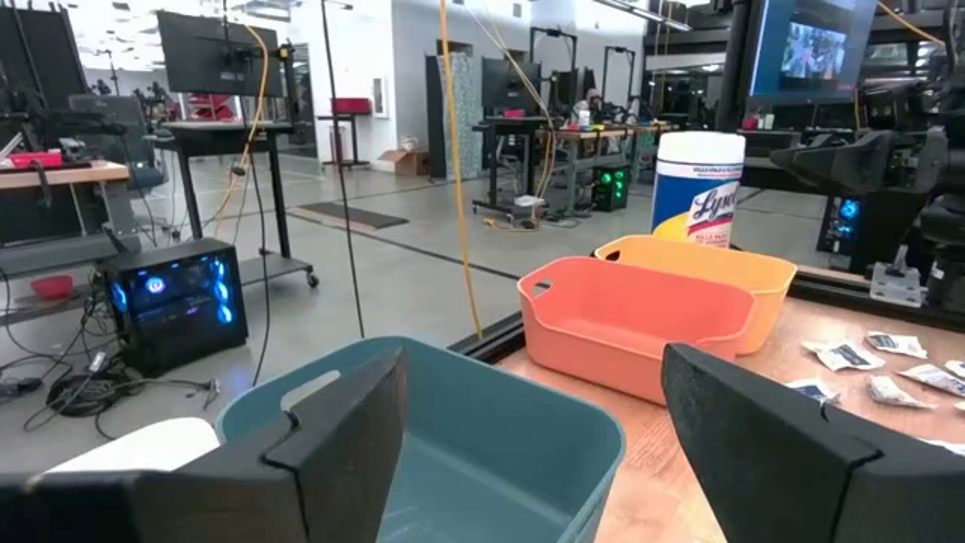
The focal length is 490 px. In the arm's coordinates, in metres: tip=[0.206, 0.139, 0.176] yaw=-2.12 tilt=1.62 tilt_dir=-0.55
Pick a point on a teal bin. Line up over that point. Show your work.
Teal bin: at (454, 439)
Spot straight below the gripper: below the image
Offset right in the image: about -0.032 m
Offset up in the image: about 0.197 m
Image right, in the arm's axes = (cos(yaw), sin(yaw)) = (cos(-2.12), sin(-2.12)) = (-0.522, -0.853)
Image up, in the arm's axes = (-sin(yaw), cos(yaw)) = (0.853, -0.522)
Move = offset right * image right + offset up * image up = -0.032 * (-0.522, -0.853) + 0.197 * (0.853, -0.522) = (0.185, -0.076) m
New position = tip + move = (0.206, 0.139) + (0.185, -0.076) = (0.391, 0.063) m
Length of the move = sqrt(0.185^2 + (-0.076)^2) = 0.200 m
Lined up before moving (within 0.02 m)? 0.200 >= 0.02, so no
